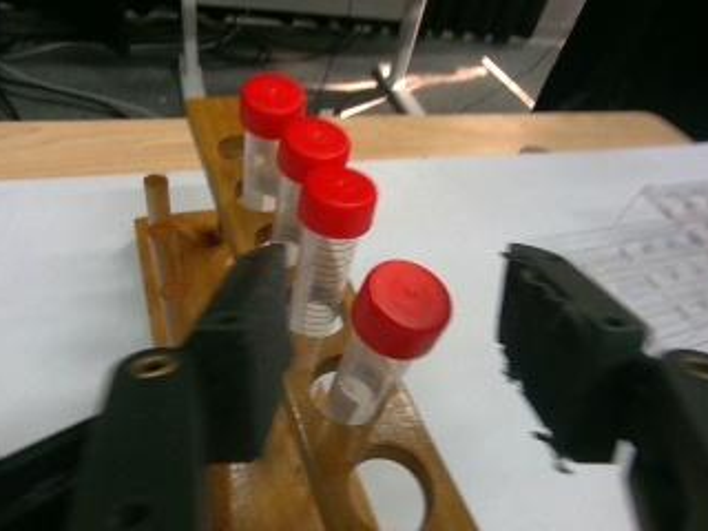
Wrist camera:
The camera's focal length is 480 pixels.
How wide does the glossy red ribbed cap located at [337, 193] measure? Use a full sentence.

The real-world width of the glossy red ribbed cap located at [337, 193] is close to 18 mm.

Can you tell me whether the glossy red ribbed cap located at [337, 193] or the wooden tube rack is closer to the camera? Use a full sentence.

Comparing the glossy red ribbed cap located at [337, 193] with the wooden tube rack, the nearer to the camera is the glossy red ribbed cap.

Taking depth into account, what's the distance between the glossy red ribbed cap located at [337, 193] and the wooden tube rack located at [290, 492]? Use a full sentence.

The distance separating the glossy red ribbed cap located at [337, 193] and the wooden tube rack located at [290, 492] is roughly 122 mm.

